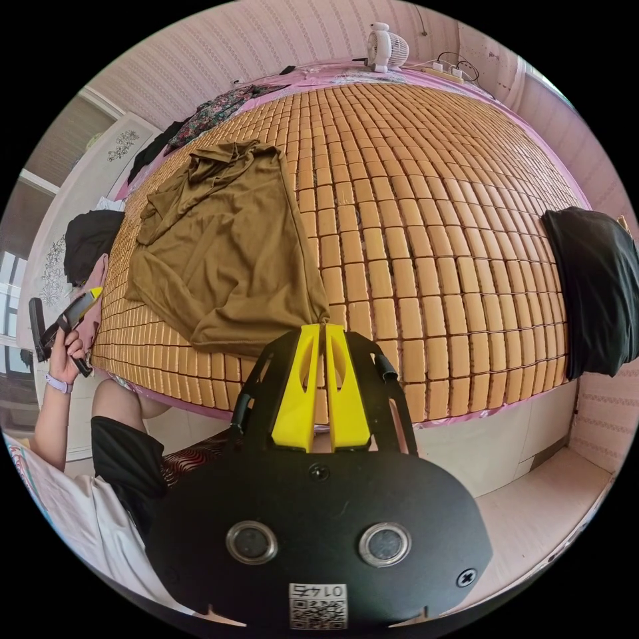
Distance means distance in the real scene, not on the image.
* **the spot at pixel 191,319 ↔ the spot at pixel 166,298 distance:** 4 inches
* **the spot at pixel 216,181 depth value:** 11 inches
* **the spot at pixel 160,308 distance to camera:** 11 inches
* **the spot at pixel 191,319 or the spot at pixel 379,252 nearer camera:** the spot at pixel 379,252
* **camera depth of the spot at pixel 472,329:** 7 inches
